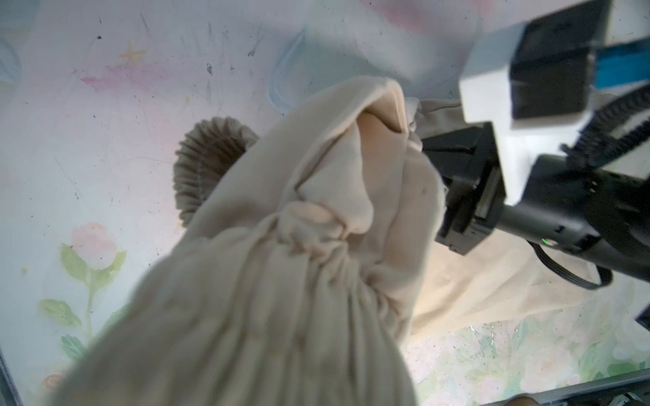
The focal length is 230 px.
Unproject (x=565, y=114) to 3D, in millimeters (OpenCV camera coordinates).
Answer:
(97, -39, 89)

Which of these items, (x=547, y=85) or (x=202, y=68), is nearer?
(x=547, y=85)

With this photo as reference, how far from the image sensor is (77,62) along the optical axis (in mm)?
200

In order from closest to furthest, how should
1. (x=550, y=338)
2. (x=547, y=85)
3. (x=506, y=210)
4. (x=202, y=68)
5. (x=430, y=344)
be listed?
1. (x=547, y=85)
2. (x=506, y=210)
3. (x=202, y=68)
4. (x=430, y=344)
5. (x=550, y=338)

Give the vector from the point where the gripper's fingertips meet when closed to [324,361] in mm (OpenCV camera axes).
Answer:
(3, -12, -26)

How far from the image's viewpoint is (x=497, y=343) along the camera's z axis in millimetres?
352

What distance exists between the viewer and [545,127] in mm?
95

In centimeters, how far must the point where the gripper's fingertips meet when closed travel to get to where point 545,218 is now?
15.8

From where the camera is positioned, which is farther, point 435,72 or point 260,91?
point 435,72

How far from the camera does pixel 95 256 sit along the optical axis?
233mm

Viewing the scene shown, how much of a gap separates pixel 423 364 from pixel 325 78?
381mm

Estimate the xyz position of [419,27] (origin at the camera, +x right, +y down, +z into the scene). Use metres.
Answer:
(0.108, -0.189, 0.239)

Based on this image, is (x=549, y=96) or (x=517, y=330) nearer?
(x=549, y=96)

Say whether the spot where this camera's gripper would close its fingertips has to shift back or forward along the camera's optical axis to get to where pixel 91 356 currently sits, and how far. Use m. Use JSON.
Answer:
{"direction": "back", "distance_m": 0.038}

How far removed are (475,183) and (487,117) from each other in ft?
0.207

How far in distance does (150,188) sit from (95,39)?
12.4cm

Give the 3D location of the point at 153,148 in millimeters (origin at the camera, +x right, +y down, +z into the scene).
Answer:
(-159, -66, 223)

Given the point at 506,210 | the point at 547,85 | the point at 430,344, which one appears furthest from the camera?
the point at 430,344

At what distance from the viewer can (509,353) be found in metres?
0.361

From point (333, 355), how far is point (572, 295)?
0.484m

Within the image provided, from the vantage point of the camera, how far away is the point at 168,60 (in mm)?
210

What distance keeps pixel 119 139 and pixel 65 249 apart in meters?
0.118

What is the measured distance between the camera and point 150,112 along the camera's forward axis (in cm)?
21.6

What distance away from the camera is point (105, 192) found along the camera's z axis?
224 millimetres

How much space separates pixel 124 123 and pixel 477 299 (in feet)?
1.494

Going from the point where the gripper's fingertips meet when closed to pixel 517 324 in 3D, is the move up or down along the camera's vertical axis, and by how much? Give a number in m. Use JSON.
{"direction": "down", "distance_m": 0.098}

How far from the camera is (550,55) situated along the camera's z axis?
0.085 metres
